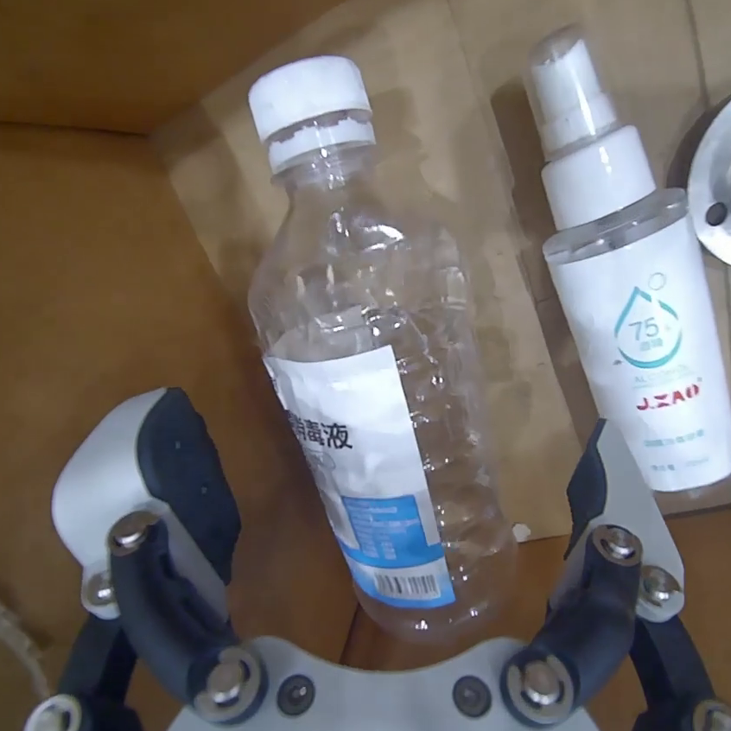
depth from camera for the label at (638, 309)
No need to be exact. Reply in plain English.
Along the camera's viewing axis, the label at (638, 309) is 11 cm out.
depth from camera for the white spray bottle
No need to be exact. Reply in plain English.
The distance from the camera to the white spray bottle is 11 cm.
